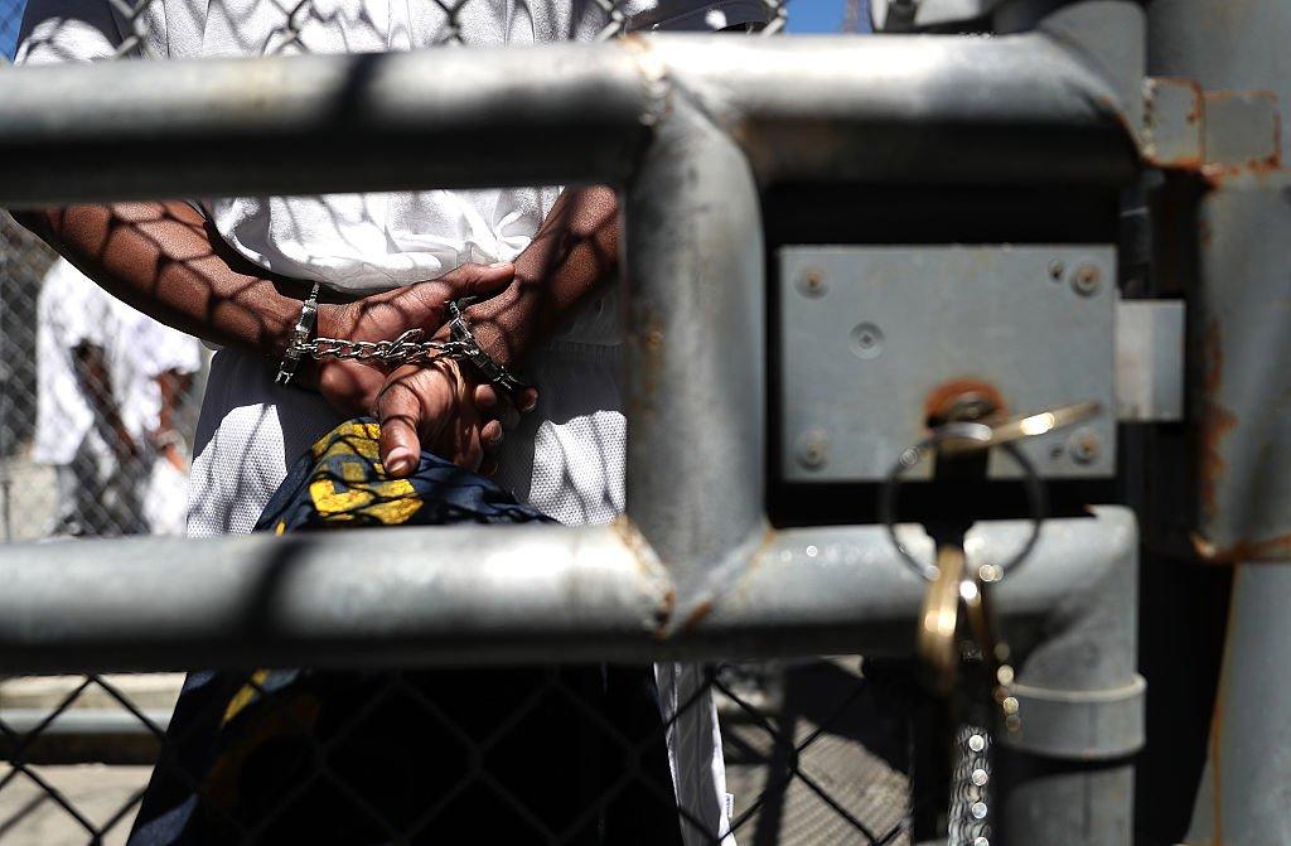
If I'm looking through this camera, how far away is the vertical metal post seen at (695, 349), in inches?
roughly 30.3 inches

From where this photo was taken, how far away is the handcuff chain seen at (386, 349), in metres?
roughly 1.149 metres

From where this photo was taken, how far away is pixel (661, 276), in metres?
roughly 0.771 metres

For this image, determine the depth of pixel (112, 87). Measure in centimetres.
roughly 77.0 centimetres

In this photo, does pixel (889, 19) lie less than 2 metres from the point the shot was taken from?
yes

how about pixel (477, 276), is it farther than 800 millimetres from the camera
yes

